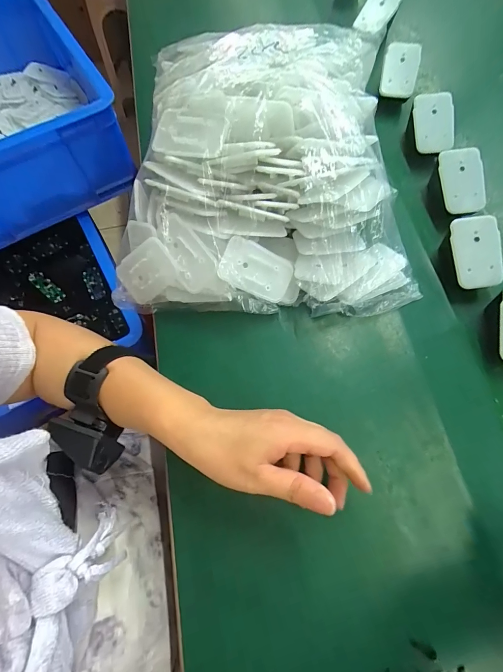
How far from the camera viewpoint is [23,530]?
0.610 ft

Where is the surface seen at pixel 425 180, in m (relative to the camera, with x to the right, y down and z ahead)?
(0.201, -0.180, 0.369)

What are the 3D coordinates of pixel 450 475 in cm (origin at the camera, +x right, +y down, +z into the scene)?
(16.9, 11.8, 27.0)

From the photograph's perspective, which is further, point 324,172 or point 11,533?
point 324,172

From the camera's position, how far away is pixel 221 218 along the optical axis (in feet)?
0.993

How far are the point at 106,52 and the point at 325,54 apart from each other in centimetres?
132.6

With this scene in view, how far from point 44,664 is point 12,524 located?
0.243 feet

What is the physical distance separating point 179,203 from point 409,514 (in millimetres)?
342

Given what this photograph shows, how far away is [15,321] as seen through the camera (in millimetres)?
265

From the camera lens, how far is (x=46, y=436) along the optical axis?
0.730 ft

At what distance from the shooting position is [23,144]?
40.3cm

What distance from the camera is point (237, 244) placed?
297 mm

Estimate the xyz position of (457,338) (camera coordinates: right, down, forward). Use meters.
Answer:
(0.197, 0.002, 0.305)

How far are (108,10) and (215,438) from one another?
1361 mm

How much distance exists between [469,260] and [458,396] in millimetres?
129

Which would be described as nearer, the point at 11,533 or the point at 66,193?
the point at 11,533

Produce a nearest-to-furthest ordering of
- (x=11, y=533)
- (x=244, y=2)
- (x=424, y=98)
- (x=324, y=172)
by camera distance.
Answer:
1. (x=11, y=533)
2. (x=324, y=172)
3. (x=424, y=98)
4. (x=244, y=2)

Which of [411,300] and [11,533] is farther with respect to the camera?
[411,300]

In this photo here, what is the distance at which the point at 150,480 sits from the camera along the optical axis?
1.199ft

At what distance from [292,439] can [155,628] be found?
231mm

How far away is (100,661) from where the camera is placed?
0.246 metres

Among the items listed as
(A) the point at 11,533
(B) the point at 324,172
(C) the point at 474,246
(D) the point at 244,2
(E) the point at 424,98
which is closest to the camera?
(A) the point at 11,533

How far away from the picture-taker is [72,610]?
228 mm
